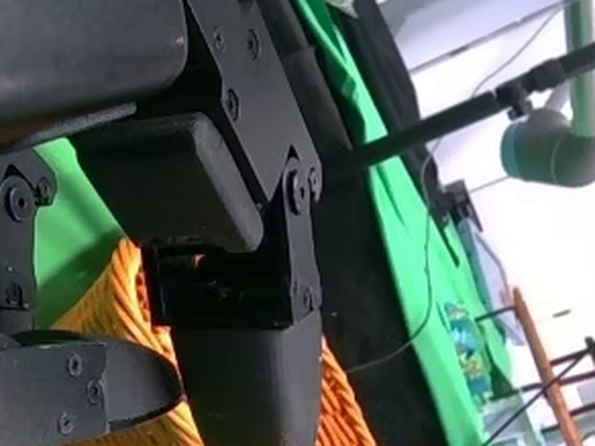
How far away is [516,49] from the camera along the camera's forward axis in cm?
200.9

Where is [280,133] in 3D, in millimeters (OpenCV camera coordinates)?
(-3, -14, 133)

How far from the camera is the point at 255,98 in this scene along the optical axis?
12.4 cm

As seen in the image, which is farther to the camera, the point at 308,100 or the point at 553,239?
the point at 553,239

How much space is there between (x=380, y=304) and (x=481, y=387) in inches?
9.51

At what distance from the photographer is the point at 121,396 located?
0.423 feet

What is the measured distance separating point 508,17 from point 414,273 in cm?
115.7

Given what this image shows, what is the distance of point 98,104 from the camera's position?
0.267 ft

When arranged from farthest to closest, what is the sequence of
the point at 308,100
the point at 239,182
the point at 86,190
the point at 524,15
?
the point at 524,15
the point at 308,100
the point at 86,190
the point at 239,182

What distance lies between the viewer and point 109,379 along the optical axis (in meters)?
0.13

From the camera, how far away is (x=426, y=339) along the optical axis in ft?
3.27

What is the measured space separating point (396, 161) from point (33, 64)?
100.0cm

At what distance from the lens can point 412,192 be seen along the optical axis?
1.11 metres

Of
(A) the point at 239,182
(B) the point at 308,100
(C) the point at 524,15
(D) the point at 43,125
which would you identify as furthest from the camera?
(C) the point at 524,15

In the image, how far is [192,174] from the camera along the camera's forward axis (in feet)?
0.37

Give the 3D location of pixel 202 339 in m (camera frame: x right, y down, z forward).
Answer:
(-0.017, 0.020, 0.139)

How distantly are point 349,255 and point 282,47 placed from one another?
0.25m

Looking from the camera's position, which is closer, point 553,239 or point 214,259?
point 214,259

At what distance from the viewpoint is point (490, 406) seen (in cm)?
106.7

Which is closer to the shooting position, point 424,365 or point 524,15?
point 424,365

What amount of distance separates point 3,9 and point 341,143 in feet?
2.81

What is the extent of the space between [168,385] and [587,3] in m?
1.45

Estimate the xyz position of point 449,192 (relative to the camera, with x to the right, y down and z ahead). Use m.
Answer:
(0.351, -0.068, 1.952)
